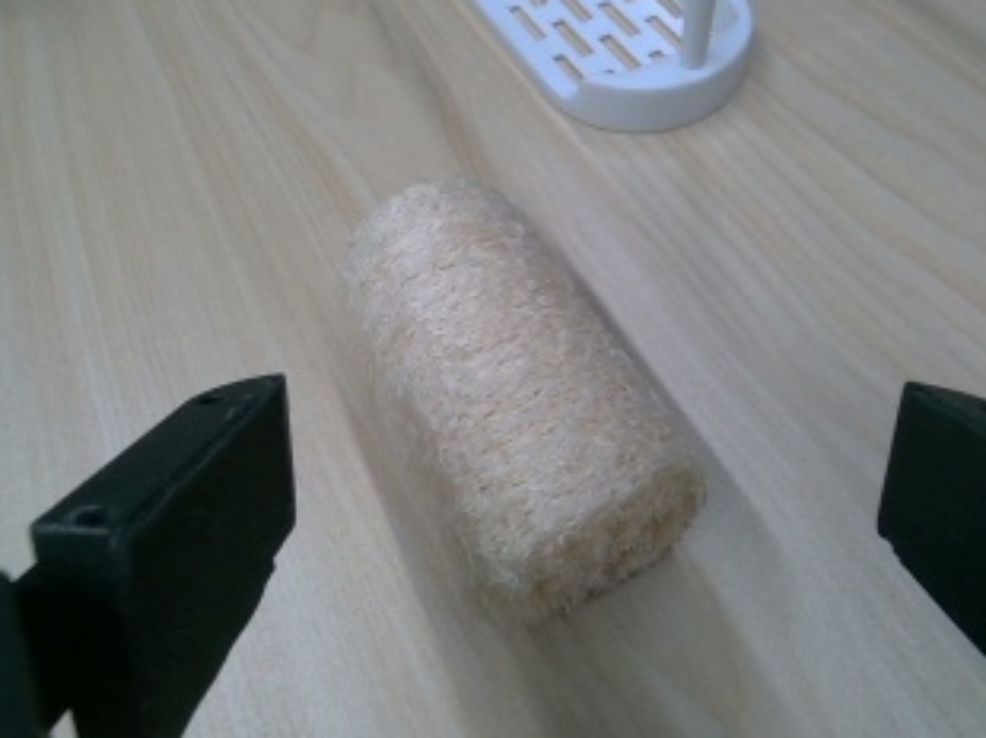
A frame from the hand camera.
> Which is further into the scene, the white slotted rack @ (x=605, y=49) or the loofah @ (x=523, y=411)?
white slotted rack
> The loofah @ (x=523, y=411) — how wide is it in reality? In centimetres, please. Digits only.
4.3
> What's the biggest dimension of the loofah @ (x=523, y=411)? In centimetres, please. Digits only.
8.9
